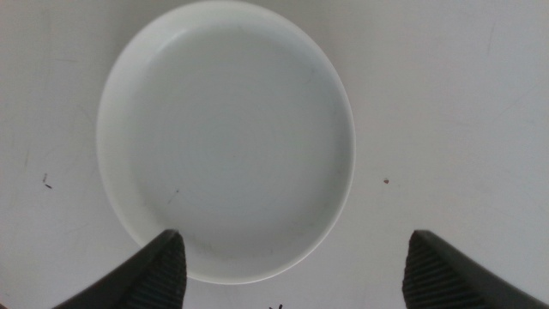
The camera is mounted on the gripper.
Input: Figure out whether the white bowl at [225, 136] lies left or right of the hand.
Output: left
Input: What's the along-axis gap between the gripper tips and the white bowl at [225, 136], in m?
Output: 0.170
